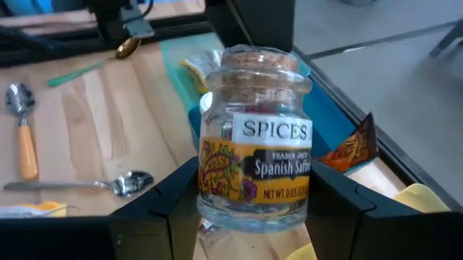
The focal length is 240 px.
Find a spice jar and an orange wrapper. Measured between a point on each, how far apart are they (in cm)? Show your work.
Spice jar: pixel (256, 123), depth ≈ 7.4 cm
Orange wrapper: pixel (356, 151), depth ≈ 32.9 cm
Offset across the image ≈ 17.2 cm
Depth offset = 32.9 - 7.4 = 25.5 cm
Distance = √(offset across the image² + depth offset²) = √(17.2² + 25.5²) = 30.8 cm
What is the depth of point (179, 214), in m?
0.069
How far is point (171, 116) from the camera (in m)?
0.439
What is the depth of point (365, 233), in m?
0.062
